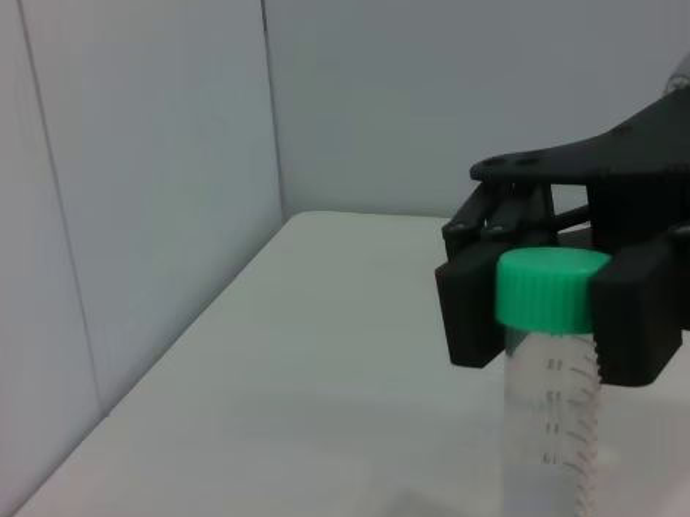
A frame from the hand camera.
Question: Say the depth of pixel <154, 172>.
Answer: I'd estimate 62.0 centimeters.

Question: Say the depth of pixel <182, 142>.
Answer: I'd estimate 65.9 centimeters.

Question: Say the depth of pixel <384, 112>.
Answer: I'd estimate 83.8 centimeters.

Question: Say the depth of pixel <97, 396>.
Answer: I'd estimate 56.6 centimeters.

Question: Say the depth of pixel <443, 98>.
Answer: I'd estimate 82.1 centimeters.

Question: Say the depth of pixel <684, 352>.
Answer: I'd estimate 62.3 centimeters.

